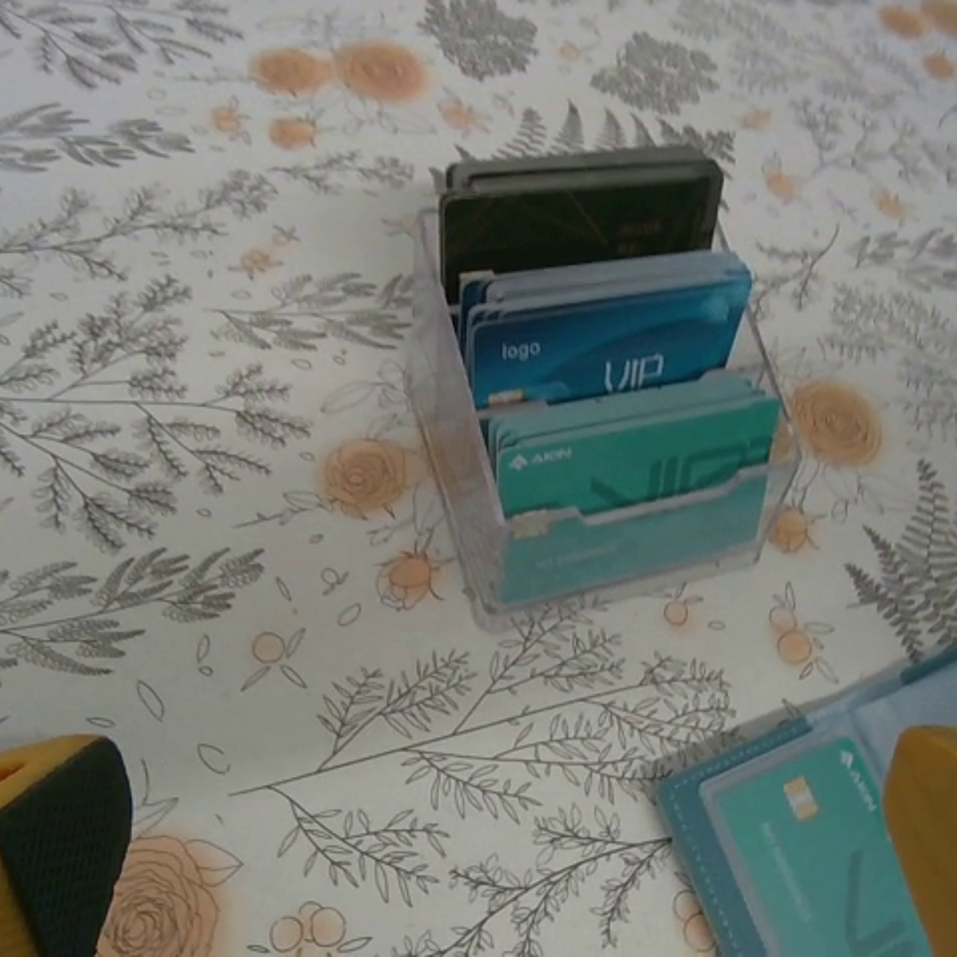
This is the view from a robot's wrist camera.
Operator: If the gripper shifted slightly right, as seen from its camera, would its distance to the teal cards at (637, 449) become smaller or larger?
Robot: Smaller
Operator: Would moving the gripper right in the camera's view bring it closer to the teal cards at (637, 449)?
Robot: Yes
